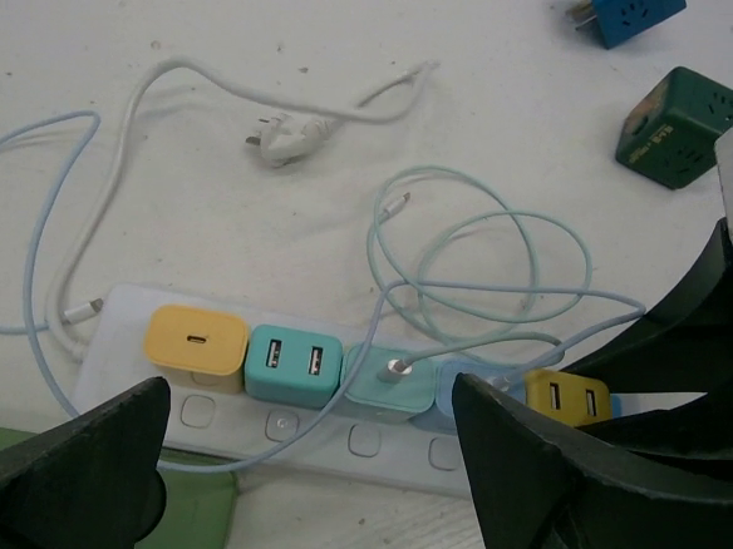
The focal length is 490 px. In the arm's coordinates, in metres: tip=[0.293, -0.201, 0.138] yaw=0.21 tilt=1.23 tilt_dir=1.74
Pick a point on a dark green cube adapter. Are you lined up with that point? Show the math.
Dark green cube adapter: pixel (670, 132)
Where the gripper would land if lowered straight down: (295, 429)
Offset right in the image ≈ 0.253 m
Offset up in the image ≈ 0.207 m
Image right, in the arm's axes = (cos(yaw), sin(yaw)) = (cos(0.21), sin(0.21)) = (0.978, 0.208)
Image up, in the arm's axes = (-sin(yaw), cos(yaw)) = (-0.208, 0.978)
Move = offset right · image right + offset up · image up = 0.253 · (0.978, 0.208) + 0.207 · (-0.208, 0.978) = (0.204, 0.255) m
Target = tip + move = (0.293, -0.201) + (0.204, 0.255) = (0.497, 0.054) m
Distance to move = √(0.204² + 0.255²) = 0.327 m
Lined up (within 0.02 m)? 0.327 ≥ 0.02, so no
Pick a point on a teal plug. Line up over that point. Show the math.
Teal plug: pixel (290, 364)
Where the gripper would land if lowered straight down: (295, 429)
Offset right in the image ≈ -0.005 m
Offset up in the image ≈ 0.024 m
Image right, in the arm's axes = (cos(yaw), sin(yaw)) = (cos(0.21), sin(0.21)) = (0.978, 0.208)
Image up, in the arm's axes = (-sin(yaw), cos(yaw)) = (-0.208, 0.978)
Move = offset right · image right + offset up · image up = -0.005 · (0.978, 0.208) + 0.024 · (-0.208, 0.978) = (-0.010, 0.022) m
Target = tip + move = (0.293, -0.201) + (-0.010, 0.022) = (0.283, -0.179) m
Distance to move = √((-0.010)² + 0.022²) = 0.024 m
Lined up already (within 0.02 m)? 0.024 ≥ 0.02, so no
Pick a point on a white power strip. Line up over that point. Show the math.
White power strip: pixel (404, 456)
Where the gripper would land if lowered straight down: (295, 429)
Offset right in the image ≈ 0.055 m
Offset up in the image ≈ -0.011 m
Image right, in the arm's axes = (cos(yaw), sin(yaw)) = (cos(0.21), sin(0.21)) = (0.978, 0.208)
Image up, in the arm's axes = (-sin(yaw), cos(yaw)) = (-0.208, 0.978)
Move = offset right · image right + offset up · image up = 0.055 · (0.978, 0.208) + (-0.011) · (-0.208, 0.978) = (0.056, 0.001) m
Target = tip + move = (0.293, -0.201) + (0.056, 0.001) = (0.349, -0.200) m
Distance to move = √(0.056² + 0.001²) = 0.056 m
Lined up already (within 0.02 m)? 0.056 ≥ 0.02, so no
